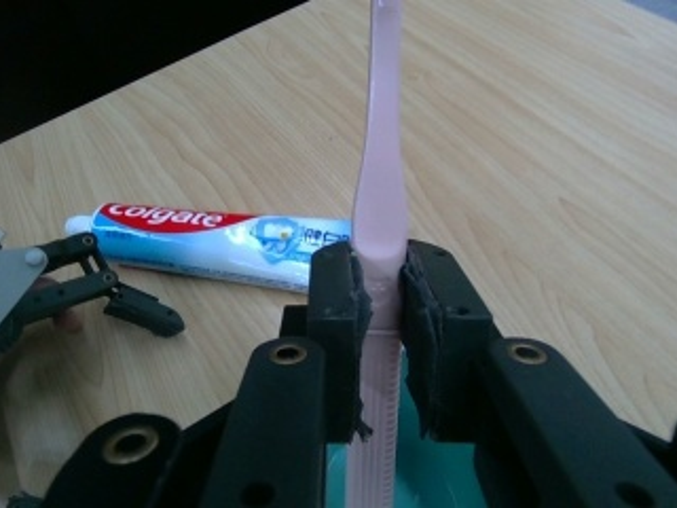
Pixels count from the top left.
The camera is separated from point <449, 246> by 27.5 cm.
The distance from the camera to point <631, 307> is 24.1 cm.
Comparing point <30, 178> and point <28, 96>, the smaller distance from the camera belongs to point <30, 178>.
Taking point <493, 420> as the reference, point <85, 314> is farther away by 21.1 cm.
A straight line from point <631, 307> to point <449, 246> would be 10.0 cm long.
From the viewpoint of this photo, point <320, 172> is 32.2 cm away.
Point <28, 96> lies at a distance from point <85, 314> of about 93.4 cm.
